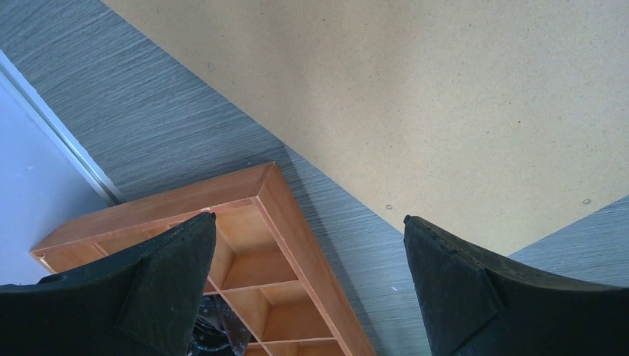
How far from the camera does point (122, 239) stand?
0.950ft

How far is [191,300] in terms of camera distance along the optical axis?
4.71 inches

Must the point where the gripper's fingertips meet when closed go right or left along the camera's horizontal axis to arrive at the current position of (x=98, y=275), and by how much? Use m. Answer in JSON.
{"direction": "left", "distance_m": 0.049}

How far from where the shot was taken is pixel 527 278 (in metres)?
0.07

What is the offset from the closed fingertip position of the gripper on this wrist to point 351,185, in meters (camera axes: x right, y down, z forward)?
(0.033, -0.013, 0.114)

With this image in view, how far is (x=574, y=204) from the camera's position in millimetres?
241

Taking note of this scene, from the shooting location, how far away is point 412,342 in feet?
1.22

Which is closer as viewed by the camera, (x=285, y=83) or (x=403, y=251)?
(x=285, y=83)

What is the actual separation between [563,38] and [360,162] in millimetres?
144

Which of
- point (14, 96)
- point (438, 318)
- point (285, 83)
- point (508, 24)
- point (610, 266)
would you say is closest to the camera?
point (438, 318)

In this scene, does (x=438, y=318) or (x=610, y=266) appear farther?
(x=610, y=266)

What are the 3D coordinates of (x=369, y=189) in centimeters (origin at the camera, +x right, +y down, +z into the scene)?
(4.5, 0.8, 26.3)

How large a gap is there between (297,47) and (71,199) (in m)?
0.30

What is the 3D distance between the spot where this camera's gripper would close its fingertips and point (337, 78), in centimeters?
11.0

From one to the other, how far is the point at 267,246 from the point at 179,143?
0.405ft

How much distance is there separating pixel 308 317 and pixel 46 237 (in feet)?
0.91

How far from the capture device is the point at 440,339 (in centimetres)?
10.7

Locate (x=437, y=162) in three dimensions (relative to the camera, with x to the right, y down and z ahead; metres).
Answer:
(0.092, -0.013, 0.240)

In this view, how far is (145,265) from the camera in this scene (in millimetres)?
87

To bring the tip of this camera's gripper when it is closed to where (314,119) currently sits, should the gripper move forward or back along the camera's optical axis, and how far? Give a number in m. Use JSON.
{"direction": "forward", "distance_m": 0.086}

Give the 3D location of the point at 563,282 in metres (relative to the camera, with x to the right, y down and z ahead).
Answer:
(0.054, 0.022, 0.069)

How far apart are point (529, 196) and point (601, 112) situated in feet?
0.23

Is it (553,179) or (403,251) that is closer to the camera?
(553,179)

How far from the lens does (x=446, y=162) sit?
0.24m

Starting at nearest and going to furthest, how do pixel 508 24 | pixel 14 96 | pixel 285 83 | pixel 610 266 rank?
pixel 508 24 < pixel 285 83 < pixel 610 266 < pixel 14 96

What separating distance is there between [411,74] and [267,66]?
96 mm

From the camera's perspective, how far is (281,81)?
223mm
